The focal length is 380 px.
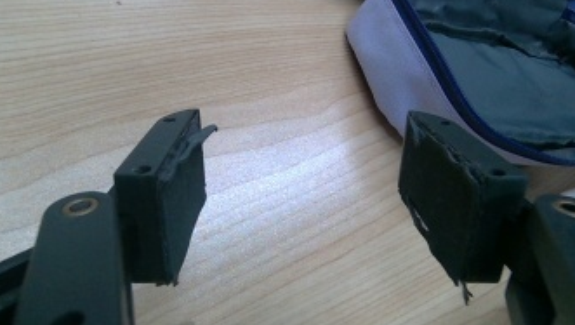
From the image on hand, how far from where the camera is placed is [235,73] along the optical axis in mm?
186

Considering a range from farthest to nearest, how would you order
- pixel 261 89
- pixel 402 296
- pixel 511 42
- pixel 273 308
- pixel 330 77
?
1. pixel 511 42
2. pixel 330 77
3. pixel 261 89
4. pixel 402 296
5. pixel 273 308

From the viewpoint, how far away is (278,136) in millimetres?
179

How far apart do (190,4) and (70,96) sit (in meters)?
0.082

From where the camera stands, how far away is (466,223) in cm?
7.9

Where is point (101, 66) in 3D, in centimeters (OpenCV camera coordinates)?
(-8.2, -4.2, 16.2)

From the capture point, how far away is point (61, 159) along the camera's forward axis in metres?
0.139

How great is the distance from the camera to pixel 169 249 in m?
0.081

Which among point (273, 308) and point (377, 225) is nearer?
point (273, 308)

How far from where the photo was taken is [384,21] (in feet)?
0.662

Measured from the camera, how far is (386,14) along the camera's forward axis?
203mm

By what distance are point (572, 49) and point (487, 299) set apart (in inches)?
9.12

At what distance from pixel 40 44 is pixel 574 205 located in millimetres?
190

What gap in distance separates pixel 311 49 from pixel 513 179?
0.159 metres

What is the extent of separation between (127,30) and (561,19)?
309mm

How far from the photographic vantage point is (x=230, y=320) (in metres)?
0.136

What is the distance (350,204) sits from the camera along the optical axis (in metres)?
0.176

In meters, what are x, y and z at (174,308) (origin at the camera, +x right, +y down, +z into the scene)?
(-0.039, 0.050, 0.131)

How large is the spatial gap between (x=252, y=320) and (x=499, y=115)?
0.194 metres

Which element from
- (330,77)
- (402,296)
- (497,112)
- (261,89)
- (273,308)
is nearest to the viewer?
(273,308)

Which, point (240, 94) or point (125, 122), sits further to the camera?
point (240, 94)

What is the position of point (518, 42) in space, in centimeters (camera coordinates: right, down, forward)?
(17.7, -9.2, 28.6)
